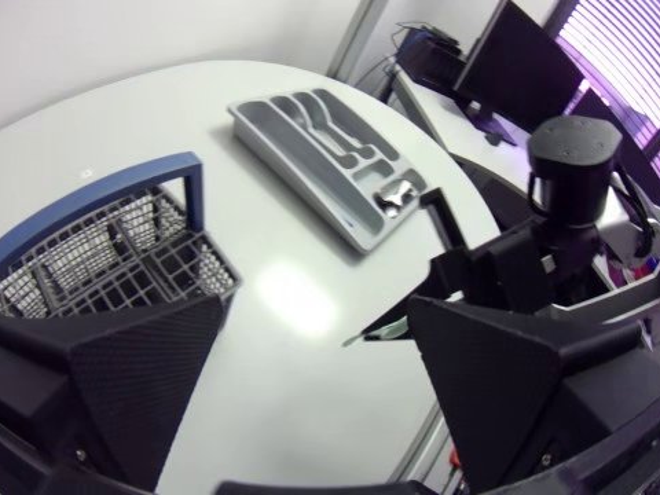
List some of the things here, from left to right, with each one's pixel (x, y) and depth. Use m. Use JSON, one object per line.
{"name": "gray cutlery tray", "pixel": [319, 146], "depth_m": 0.543}
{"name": "metal utensil", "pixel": [392, 330], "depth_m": 0.212}
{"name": "metal utensil", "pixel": [396, 195], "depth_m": 0.595}
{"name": "black computer monitor", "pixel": [516, 72], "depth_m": 0.946}

